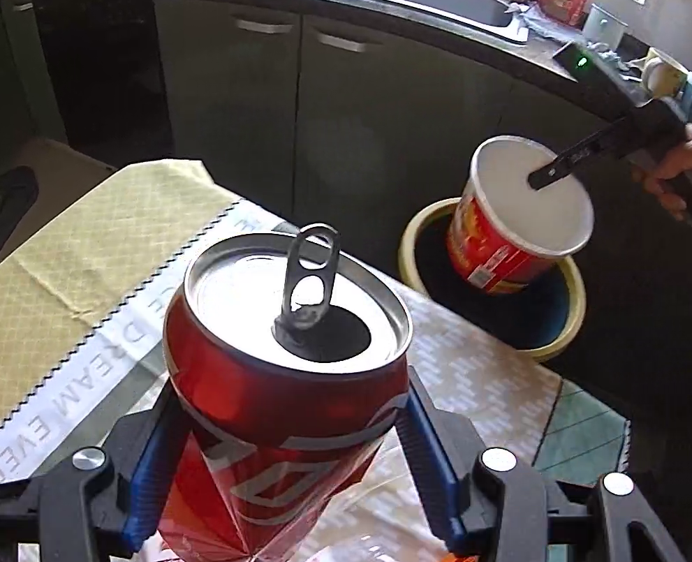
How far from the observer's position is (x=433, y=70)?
679 millimetres

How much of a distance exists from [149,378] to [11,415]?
0.122 m

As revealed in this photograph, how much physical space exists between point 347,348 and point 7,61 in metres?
1.838

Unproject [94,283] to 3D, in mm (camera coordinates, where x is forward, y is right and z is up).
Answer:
(330, -218, -3)

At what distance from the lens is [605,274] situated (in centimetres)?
80.7

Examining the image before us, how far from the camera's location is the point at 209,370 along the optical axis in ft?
0.290

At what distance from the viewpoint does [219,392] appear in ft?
0.286

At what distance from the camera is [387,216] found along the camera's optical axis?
3.237ft

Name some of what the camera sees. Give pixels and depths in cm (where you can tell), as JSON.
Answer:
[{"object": "dented red soda can", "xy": [276, 373], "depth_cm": 8.6}, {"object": "yellow-rimmed bin", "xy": [562, 331], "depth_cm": 44.1}, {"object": "red paper cup", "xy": [513, 240]}]

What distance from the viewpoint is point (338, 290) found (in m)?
0.114

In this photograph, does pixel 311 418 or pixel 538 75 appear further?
pixel 538 75

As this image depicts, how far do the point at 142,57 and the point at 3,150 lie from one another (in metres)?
0.963

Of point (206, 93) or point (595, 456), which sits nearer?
point (595, 456)

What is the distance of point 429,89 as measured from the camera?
2.338 ft

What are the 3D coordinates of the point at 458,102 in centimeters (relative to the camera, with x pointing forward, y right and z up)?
(70.8, 20.8, 31.5)

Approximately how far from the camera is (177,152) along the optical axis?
1.147 meters

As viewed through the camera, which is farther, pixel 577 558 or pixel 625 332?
pixel 625 332

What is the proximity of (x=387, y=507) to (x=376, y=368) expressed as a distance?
0.215 metres
